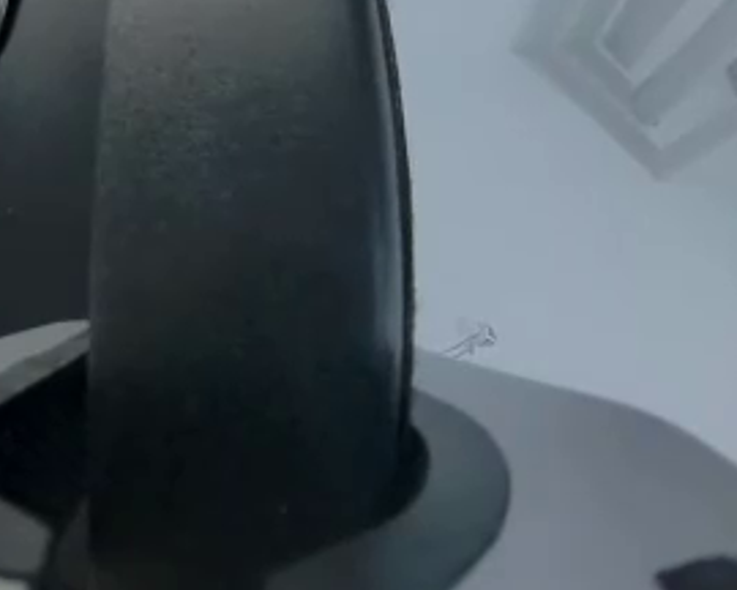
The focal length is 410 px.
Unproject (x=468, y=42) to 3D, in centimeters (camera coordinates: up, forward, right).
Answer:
(83.3, 133.3, 41.0)

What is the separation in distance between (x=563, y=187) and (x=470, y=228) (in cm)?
34.3

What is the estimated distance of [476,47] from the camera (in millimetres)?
1345

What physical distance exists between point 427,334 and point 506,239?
0.367 m

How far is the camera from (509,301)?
4.366 feet

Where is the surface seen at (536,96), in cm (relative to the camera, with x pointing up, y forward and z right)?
(62.0, 137.5, 61.9)

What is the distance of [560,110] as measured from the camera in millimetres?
1378

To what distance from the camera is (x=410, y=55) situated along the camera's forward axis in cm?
132.3

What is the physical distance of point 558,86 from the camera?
1.386m

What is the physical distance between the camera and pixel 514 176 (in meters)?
1.346

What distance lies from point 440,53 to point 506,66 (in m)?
0.240

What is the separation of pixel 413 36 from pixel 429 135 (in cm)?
33.7

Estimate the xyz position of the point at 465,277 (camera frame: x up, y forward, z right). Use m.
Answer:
(0.046, 1.322, 0.286)

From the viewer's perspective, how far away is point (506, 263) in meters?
1.333

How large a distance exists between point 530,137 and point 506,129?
8.6 cm

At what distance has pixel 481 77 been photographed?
4.480 feet

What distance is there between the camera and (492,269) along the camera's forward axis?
132.8 centimetres
